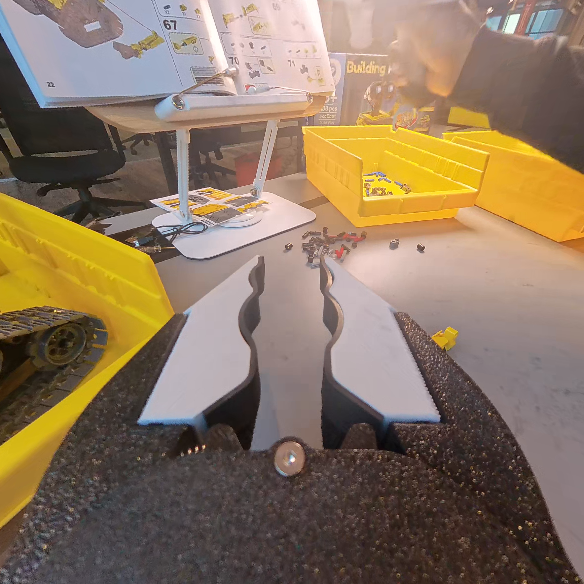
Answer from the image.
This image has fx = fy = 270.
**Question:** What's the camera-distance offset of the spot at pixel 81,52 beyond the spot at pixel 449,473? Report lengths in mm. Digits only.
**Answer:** 158

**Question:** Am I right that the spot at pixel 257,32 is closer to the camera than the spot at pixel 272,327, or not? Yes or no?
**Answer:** No.

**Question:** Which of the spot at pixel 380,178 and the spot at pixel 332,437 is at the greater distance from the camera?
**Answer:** spot at pixel 380,178

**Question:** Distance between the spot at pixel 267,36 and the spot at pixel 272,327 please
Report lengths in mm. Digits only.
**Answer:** 352

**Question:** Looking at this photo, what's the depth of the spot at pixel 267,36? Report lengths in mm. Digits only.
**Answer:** 325

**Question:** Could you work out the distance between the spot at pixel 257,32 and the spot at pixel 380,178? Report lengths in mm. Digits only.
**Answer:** 378

